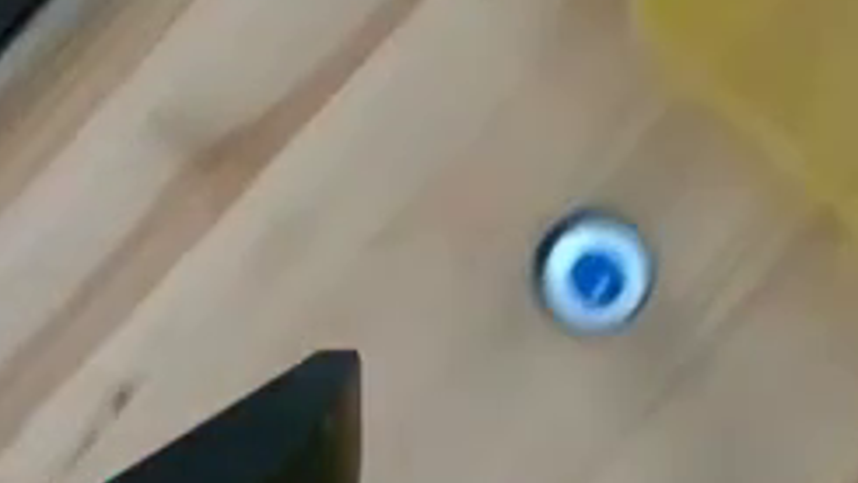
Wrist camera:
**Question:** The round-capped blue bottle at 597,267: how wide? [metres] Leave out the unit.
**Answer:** 0.039

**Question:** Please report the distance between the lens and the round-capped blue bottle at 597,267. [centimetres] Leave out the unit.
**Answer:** 39.2

